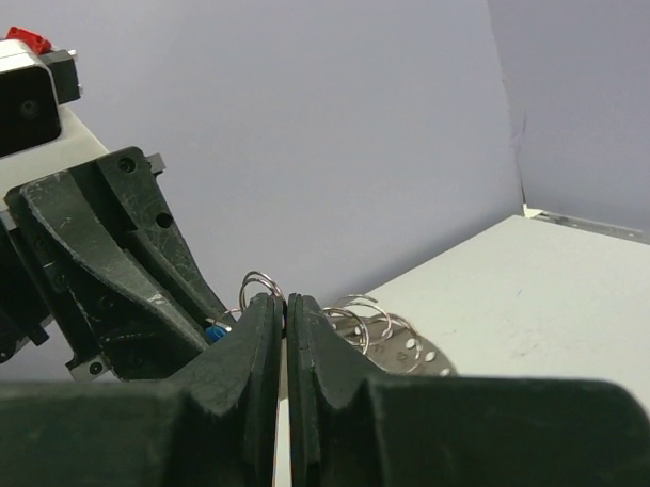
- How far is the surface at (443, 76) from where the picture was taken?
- around 77.8 cm
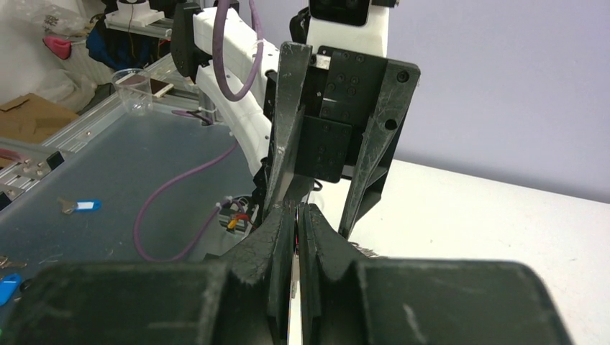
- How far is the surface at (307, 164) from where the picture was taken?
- around 24.6 cm
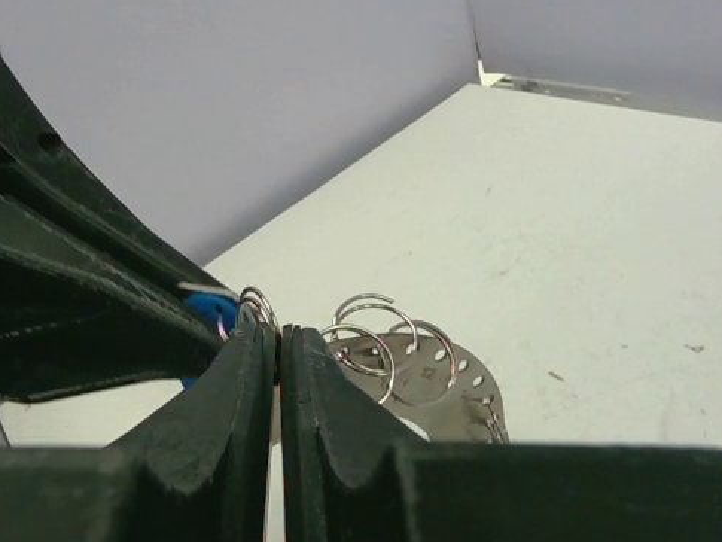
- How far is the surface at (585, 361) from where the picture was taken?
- around 48.0 cm
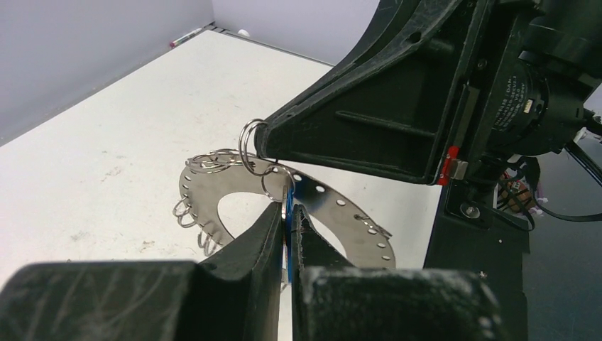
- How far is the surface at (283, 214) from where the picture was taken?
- around 13.2 cm
